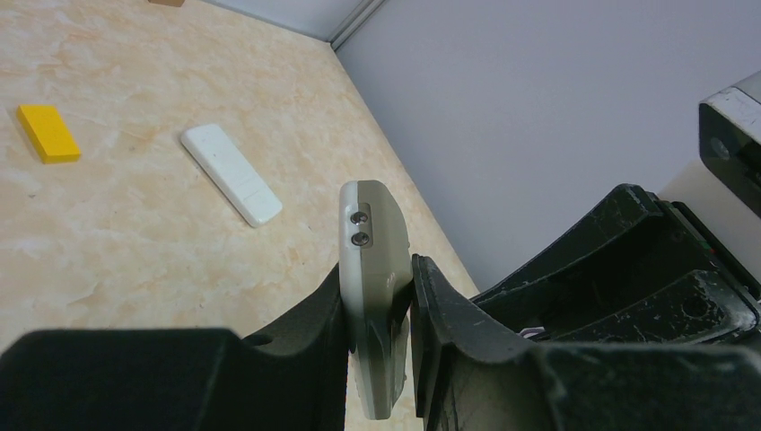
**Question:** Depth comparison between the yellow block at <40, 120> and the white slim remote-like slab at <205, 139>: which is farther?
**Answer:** The more distant is the white slim remote-like slab.

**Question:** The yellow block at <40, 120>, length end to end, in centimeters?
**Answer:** 5.3 cm, roughly.

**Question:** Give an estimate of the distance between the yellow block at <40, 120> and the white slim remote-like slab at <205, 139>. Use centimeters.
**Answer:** Roughly 14.5 cm in a straight line.

